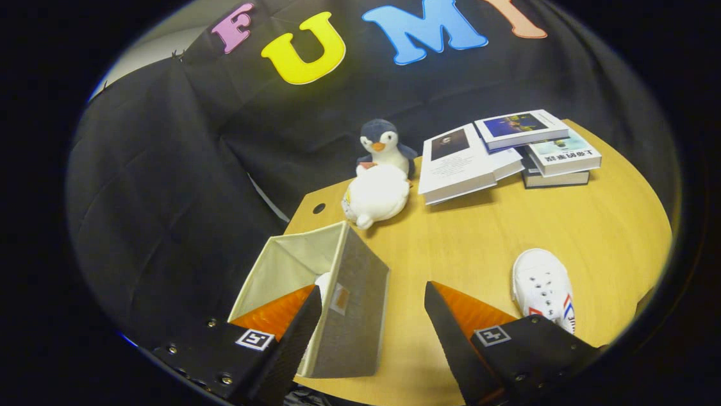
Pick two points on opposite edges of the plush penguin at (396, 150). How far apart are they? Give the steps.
Physical span: about 15.0 cm
Endpoints: (363, 146), (417, 153)
Span in the image = sqrt((417 - 363)^2 + (153 - 146)^2) = 54 px
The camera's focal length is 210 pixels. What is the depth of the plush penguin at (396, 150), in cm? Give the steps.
Depth = focal length * physical span / span in the image = 210 * 15.0 / 54 = 58.3 cm
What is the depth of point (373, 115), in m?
0.708
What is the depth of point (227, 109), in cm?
73.3
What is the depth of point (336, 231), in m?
0.332
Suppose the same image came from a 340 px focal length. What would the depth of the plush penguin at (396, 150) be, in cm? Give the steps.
Depth = focal length * physical span / span in the image = 340 * 15.0 / 54 = 94.4 cm
